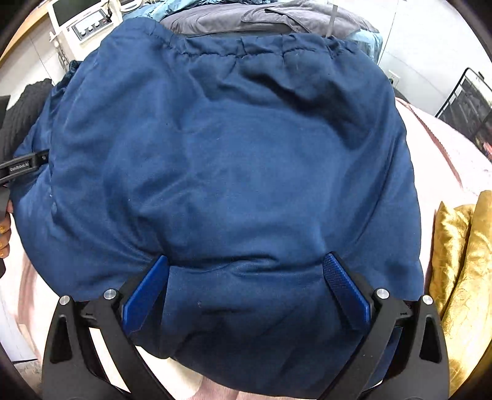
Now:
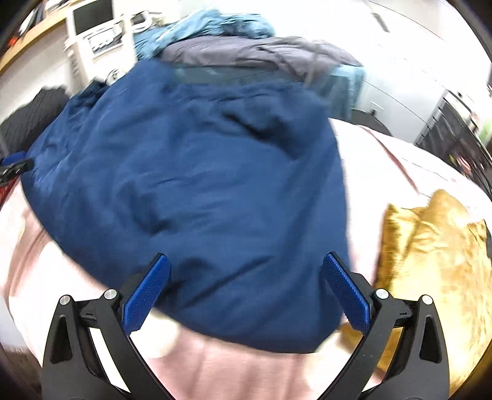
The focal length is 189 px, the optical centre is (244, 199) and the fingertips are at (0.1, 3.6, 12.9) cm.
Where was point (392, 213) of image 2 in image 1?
[444, 216]
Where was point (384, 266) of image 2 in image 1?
[438, 285]
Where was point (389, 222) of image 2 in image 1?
[442, 228]
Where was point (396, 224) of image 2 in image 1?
[449, 232]
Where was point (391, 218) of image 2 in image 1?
[444, 223]
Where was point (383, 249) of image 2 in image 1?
[436, 262]
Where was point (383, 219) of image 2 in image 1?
[437, 223]
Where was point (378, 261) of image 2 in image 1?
[429, 275]
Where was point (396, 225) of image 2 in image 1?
[450, 233]
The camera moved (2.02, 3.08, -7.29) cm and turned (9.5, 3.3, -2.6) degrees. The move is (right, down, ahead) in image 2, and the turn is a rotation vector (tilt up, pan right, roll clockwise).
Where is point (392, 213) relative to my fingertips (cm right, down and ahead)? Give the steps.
Same point in image 1: (444, 216)
Lens distortion: too large to triangulate
Depth by eye ≈ 19.8 cm
Right of the camera ≈ 20.0 cm
Down from the camera ≈ 2.0 cm
Offset = (right, down, depth) - fingertips = (20.0, 2.0, 19.8) - (0.1, 3.6, 12.9) = (19.9, -1.6, 6.9) cm
If I closed now, would that point be between the fingertips? no
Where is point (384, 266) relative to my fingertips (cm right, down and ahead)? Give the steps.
Same point in image 1: (438, 285)
Lens distortion: too large to triangulate
Depth by eye ≈ 15.7 cm
Right of the camera ≈ 15.6 cm
Down from the camera ≈ 7.5 cm
Offset = (right, down, depth) - fingertips = (15.6, 7.5, 15.7) - (0.1, 3.6, 12.9) = (15.5, 3.9, 2.8) cm
If I closed now, would that point be between the fingertips? no
